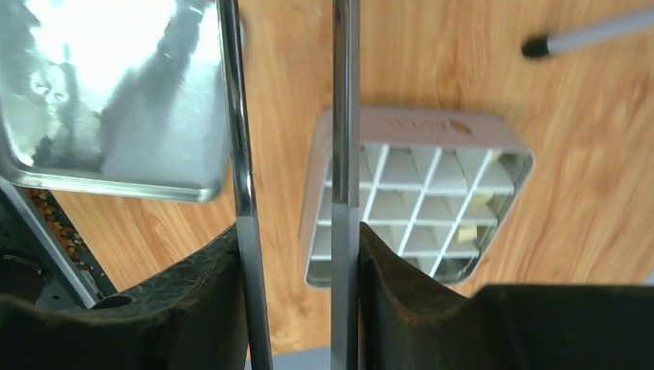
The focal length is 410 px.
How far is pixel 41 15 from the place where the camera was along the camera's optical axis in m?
0.270

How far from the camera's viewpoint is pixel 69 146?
1.105ft

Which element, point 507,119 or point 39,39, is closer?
point 39,39

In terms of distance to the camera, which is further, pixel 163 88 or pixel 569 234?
pixel 569 234

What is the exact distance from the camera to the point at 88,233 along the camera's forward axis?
402 millimetres

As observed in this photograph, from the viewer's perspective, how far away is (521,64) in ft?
1.147

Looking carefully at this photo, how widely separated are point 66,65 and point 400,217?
294 millimetres

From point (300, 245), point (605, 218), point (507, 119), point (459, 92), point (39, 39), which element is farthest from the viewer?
point (605, 218)

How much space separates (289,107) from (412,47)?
0.363ft

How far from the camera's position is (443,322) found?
0.043m

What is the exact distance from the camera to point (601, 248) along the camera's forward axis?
1.778 feet

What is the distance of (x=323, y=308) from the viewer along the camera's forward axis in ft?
1.770

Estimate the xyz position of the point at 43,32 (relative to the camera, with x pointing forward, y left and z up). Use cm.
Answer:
(27.8, 19.7, 10.6)

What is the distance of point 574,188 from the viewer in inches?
18.04

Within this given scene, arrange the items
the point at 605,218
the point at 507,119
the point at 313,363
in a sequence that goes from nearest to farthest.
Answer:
the point at 507,119 < the point at 605,218 < the point at 313,363

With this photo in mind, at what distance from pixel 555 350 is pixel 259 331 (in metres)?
0.091

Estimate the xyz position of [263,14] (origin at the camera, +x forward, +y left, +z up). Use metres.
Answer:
(0.294, 0.046, 0.123)

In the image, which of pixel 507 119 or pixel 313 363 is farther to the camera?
pixel 313 363

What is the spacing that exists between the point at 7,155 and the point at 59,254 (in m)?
0.133

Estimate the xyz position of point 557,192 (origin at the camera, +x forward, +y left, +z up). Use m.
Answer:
(0.459, -0.257, -0.008)

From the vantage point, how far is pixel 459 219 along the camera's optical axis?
38.5 cm

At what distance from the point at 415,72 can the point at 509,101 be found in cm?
9.9

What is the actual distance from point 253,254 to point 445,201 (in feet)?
0.993
